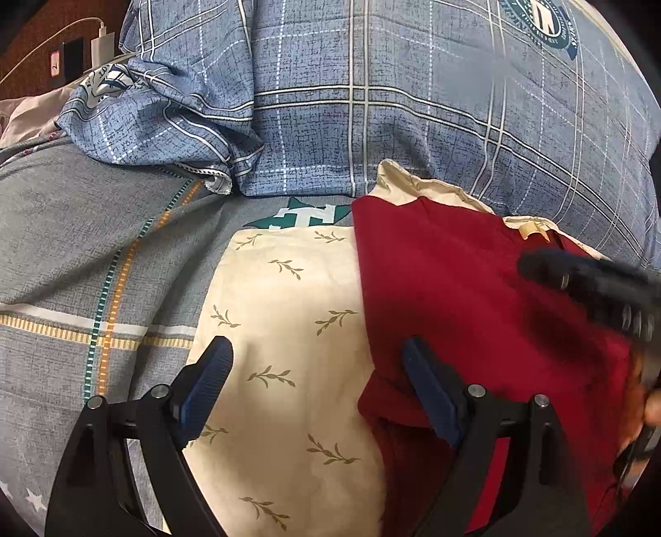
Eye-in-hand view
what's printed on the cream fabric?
small green leafy sprigs

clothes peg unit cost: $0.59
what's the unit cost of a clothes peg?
A clothes peg costs $0.59.

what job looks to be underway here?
handling or folding cloth

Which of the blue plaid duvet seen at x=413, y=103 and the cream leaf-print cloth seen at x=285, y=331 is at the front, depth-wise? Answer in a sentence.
Measured from the camera, the closer of the blue plaid duvet seen at x=413, y=103 and the cream leaf-print cloth seen at x=285, y=331 is the cream leaf-print cloth.

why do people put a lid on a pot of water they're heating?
traps heat so it boils faster

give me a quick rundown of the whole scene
Several fabrics are laid out close together: a grey one with coloured stripes, a cream printed one and a dark red one, with a bulky blue plaid item behind them. A black two-fingered gripper reaches in from the bottom, and another dark tool with a hand near it is on the right. A white plug and cable are at the top left.

